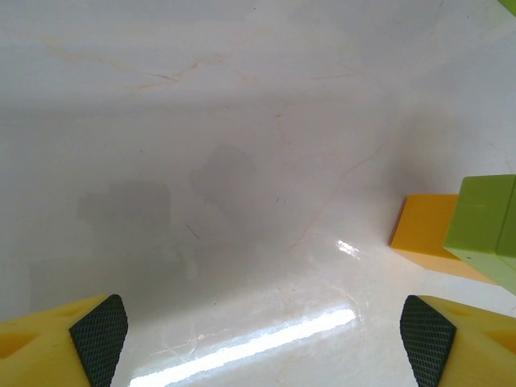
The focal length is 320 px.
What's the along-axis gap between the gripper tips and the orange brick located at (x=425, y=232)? Close to 5.7 cm.
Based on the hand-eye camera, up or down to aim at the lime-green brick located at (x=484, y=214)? Head up to aim at the lime-green brick located at (x=484, y=214).
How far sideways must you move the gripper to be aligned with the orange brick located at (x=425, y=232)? Maybe 7.7 cm right.
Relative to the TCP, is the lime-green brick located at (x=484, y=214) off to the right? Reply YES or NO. YES
